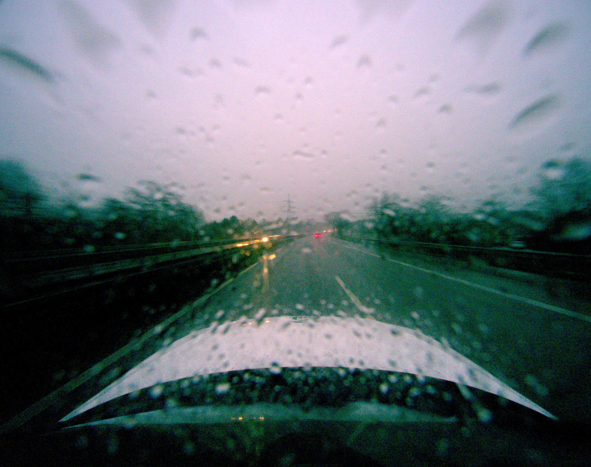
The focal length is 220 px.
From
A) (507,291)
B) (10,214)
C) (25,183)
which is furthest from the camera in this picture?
(25,183)

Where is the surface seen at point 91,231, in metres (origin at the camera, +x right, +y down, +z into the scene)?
(-20.77, -0.11, 22.10)

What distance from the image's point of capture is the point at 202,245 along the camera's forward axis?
8.24 m

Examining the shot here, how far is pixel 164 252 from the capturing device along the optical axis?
6.06 meters

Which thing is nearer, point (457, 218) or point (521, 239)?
point (457, 218)

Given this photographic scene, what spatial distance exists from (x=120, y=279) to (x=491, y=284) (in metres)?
9.24

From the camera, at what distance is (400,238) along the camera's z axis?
30.6 m

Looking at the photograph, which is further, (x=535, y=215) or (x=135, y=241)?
(x=135, y=241)

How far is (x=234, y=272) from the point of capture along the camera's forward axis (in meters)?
8.59

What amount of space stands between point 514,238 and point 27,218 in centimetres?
8019

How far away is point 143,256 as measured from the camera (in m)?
5.24

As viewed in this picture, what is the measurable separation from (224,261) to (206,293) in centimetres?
739

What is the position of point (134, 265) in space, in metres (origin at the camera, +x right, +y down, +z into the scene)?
(-3.82, 0.77, 5.11)

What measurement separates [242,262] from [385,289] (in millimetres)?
7518

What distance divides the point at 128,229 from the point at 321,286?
1172 inches

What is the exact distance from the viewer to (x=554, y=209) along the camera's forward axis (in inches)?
443

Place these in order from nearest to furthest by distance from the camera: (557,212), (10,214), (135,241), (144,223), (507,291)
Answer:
(507,291) → (557,212) → (10,214) → (135,241) → (144,223)

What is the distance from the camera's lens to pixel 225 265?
10.7m

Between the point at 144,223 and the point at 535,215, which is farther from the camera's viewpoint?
the point at 144,223

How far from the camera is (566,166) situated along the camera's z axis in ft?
36.3

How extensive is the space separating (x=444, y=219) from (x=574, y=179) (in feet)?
48.5

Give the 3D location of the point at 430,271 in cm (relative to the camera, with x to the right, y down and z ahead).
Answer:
(514, 153, 871)

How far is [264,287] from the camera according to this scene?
6.43m
